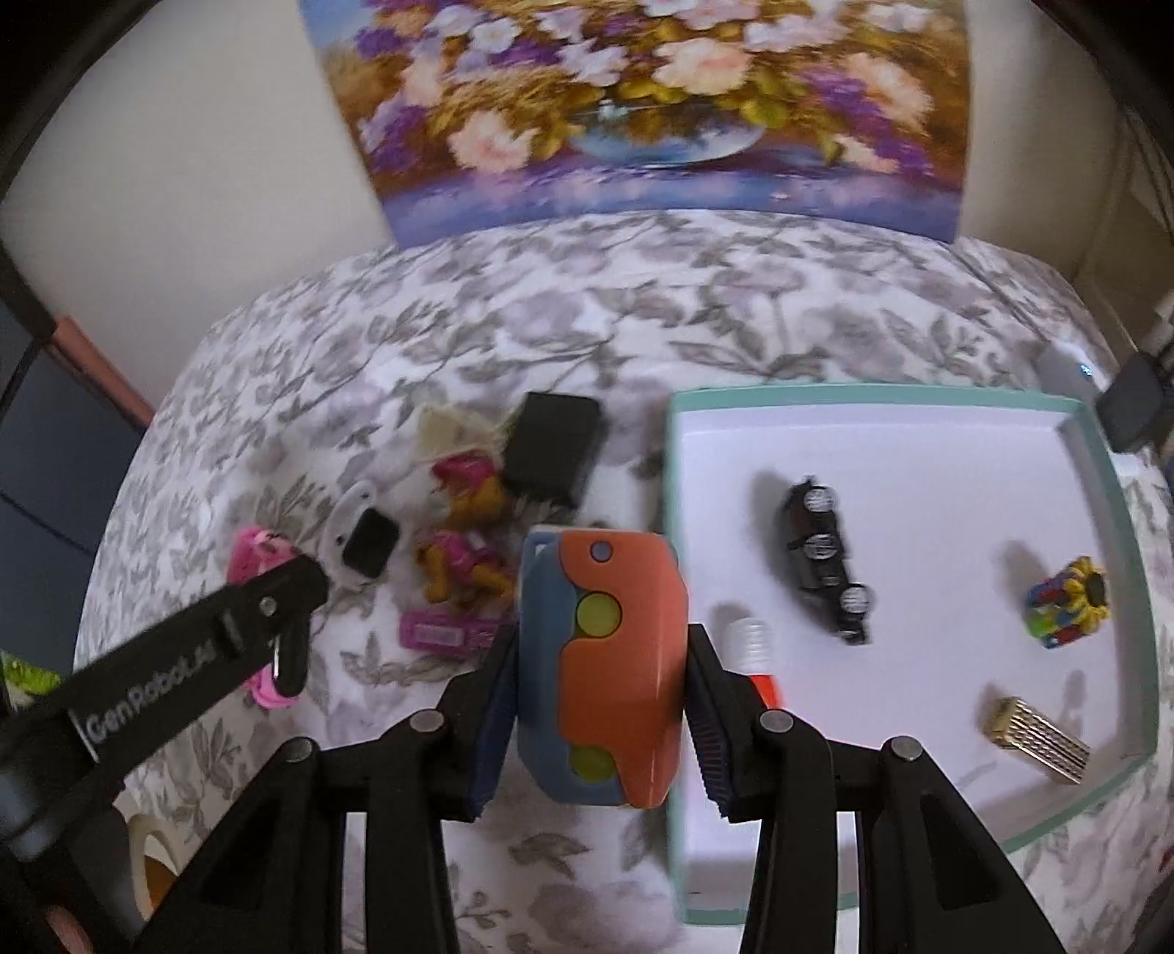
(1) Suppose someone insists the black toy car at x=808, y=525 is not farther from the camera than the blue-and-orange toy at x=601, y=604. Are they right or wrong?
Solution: Wrong
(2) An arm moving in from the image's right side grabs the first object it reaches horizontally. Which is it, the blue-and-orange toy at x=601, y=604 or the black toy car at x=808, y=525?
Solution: The black toy car
